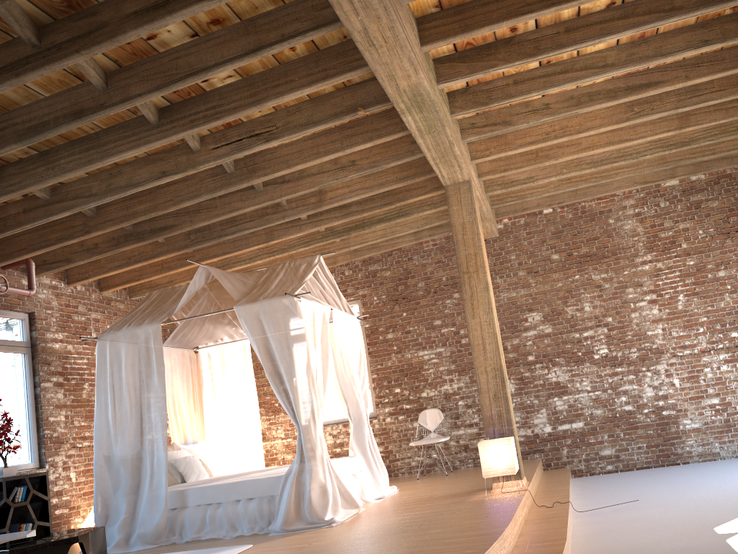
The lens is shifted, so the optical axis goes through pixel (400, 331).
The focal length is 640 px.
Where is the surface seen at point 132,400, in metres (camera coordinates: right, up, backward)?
(-2.63, -0.67, -6.24)

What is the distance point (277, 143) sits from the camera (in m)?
5.46

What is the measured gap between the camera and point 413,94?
15.2 feet

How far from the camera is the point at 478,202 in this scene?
729cm

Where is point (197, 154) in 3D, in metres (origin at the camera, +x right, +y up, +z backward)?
(-1.80, 1.56, -5.60)

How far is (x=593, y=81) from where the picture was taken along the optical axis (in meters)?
5.41

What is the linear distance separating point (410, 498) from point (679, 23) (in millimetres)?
4933

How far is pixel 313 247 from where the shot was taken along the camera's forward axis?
9079mm

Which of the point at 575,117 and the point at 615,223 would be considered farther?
the point at 615,223

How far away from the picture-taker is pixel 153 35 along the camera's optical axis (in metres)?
4.21

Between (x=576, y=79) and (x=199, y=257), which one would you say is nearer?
(x=576, y=79)

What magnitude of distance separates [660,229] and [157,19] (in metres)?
6.87

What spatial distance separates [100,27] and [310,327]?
3.11 metres

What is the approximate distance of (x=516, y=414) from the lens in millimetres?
8760

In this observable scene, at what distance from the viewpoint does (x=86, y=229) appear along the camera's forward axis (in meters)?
6.55

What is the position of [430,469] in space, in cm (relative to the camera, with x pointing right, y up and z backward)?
(43, -195, -900)

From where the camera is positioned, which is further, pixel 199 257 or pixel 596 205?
pixel 596 205

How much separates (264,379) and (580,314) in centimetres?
478

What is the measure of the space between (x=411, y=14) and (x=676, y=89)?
10.9 ft

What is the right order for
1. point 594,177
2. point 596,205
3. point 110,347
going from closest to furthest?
point 110,347 < point 594,177 < point 596,205

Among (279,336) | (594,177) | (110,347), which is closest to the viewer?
(279,336)

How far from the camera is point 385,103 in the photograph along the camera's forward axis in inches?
204

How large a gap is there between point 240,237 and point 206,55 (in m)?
3.92
